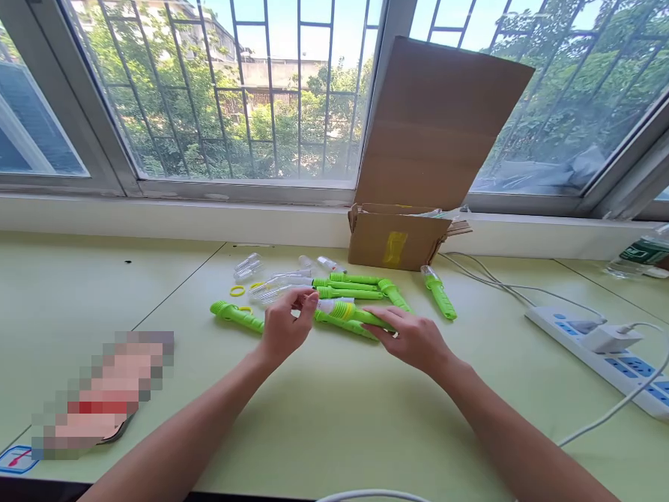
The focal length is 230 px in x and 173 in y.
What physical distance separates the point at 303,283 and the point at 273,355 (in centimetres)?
22.8

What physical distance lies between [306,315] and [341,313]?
0.168 feet

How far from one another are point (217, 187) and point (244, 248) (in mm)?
249

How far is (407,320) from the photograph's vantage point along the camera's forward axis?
31.9 cm

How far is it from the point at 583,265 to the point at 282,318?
918 mm

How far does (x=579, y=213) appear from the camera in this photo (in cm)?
76.9

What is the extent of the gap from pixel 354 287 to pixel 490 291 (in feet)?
1.063

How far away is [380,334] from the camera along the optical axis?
1.117 feet

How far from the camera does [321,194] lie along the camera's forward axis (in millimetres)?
679

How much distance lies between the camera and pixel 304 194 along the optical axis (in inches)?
26.88

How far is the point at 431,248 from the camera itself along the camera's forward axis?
57.5cm

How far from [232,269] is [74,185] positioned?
2.033ft

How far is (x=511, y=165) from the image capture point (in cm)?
92.4

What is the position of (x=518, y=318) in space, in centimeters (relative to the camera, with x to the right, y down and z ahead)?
(37.3, 18.1, 50.1)

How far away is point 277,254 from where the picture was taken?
2.018 ft

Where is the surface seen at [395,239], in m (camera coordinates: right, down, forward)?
(0.146, -0.037, 0.573)

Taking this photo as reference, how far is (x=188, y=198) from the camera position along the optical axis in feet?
2.203

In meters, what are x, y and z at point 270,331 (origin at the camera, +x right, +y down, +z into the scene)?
(-0.083, 0.135, 0.298)
